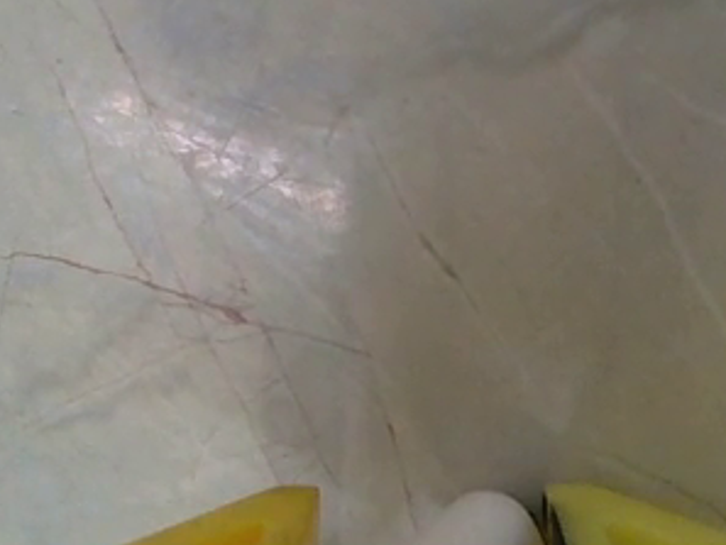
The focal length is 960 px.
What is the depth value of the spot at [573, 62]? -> The depth is 2.8 inches.
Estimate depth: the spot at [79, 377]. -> Its depth is about 4.3 inches.
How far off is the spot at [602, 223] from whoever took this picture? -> 3.0 inches from the camera.
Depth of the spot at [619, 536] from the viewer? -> It's about 3.1 inches away.
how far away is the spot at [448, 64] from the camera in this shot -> About 3.0 inches from the camera.
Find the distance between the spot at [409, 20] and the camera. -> Its depth is about 2.9 inches.
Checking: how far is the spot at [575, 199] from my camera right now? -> About 3.0 inches from the camera.
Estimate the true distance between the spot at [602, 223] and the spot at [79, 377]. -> Approximately 2.5 inches.
